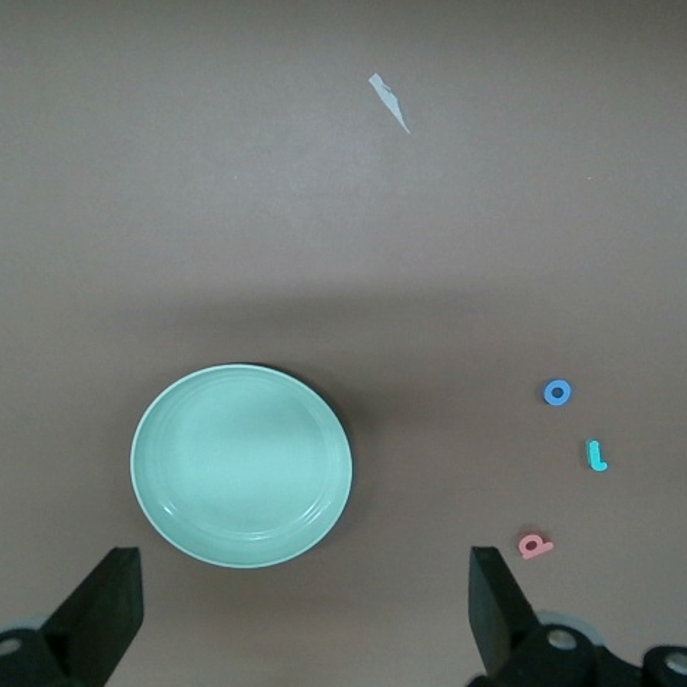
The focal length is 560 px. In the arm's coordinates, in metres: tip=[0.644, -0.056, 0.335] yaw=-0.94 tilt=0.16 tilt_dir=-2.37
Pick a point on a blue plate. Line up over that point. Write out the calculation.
Blue plate: at (241, 451)
Spot straight below the gripper: (321, 324)
Offset right in the image ≈ -0.077 m
Offset up in the image ≈ -0.116 m
Image right, in the arm's axes = (cos(yaw), sin(yaw)) = (cos(-0.94), sin(-0.94)) = (0.590, -0.808)
Image up, in the arm's axes = (-sin(yaw), cos(yaw)) = (0.808, 0.590)
Move = offset right · image right + offset up · image up = -0.077 · (0.590, -0.808) + (-0.116) · (0.808, 0.590) = (-0.139, -0.006) m
New position = tip + move = (0.644, -0.056) + (-0.139, -0.006) = (0.505, -0.062) m
Length of the move = √((-0.139)² + (-0.006)²) = 0.139 m
Already lined up (within 0.02 m)? 0.139 ≥ 0.02, so no
